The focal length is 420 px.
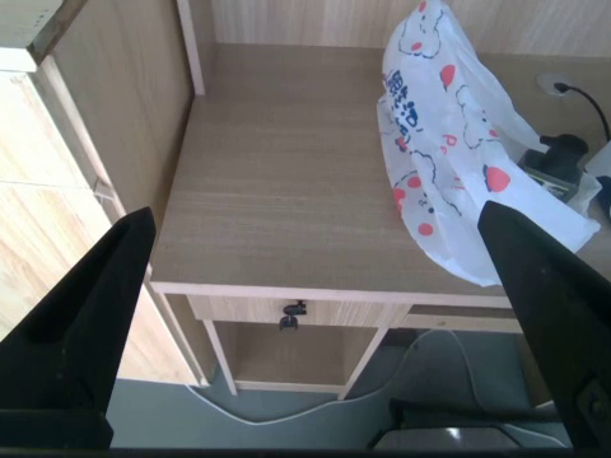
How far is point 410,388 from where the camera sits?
3.703 ft

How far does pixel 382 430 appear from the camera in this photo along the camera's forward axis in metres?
1.064

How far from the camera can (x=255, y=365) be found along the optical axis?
1002mm

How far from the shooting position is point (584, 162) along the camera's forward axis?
0.636m

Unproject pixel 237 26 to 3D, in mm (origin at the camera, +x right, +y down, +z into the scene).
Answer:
(-117, -344, 713)

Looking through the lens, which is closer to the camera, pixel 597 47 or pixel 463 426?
pixel 597 47

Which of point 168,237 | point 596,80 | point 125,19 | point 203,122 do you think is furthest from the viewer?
point 596,80

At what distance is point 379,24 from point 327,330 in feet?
2.279

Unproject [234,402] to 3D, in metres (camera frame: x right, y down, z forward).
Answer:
(-0.184, 0.447, 1.066)

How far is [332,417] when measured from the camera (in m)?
1.069

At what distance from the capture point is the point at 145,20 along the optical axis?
0.469 metres

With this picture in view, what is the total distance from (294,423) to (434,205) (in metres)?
0.786

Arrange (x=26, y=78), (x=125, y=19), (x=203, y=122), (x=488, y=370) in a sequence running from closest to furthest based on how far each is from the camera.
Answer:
(x=26, y=78)
(x=125, y=19)
(x=203, y=122)
(x=488, y=370)

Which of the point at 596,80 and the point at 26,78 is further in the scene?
the point at 596,80

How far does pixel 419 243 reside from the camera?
48.5 cm

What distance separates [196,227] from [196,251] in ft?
0.115

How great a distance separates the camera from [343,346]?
1048mm

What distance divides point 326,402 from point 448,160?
0.810m

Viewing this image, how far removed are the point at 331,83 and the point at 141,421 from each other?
0.911 m

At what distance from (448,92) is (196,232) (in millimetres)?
331

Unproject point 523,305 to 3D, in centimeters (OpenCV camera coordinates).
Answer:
(5.4, 1.9, 10.9)

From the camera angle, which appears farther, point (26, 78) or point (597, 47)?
point (597, 47)

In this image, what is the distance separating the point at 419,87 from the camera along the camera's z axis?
20.26 inches
